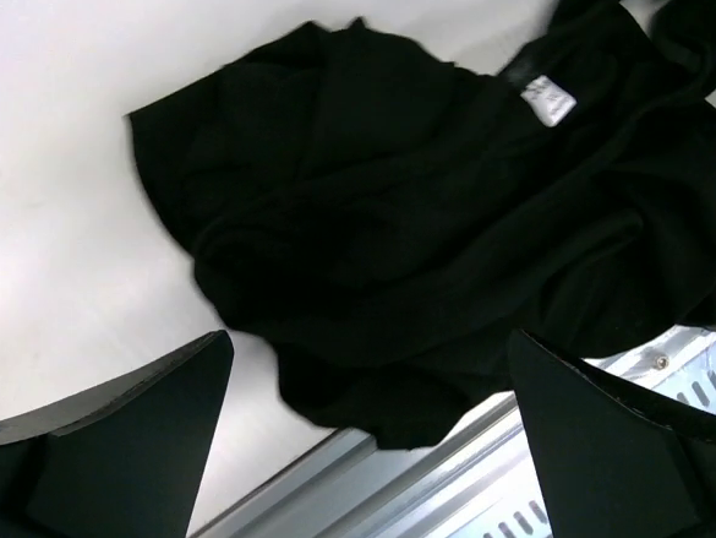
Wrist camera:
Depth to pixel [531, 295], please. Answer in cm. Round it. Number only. 21
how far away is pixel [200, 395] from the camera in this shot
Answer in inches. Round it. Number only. 5
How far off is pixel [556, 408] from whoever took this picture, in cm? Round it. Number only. 11
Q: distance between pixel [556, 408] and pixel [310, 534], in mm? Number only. 212
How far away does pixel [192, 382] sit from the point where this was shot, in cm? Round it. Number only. 12
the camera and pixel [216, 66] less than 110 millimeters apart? no
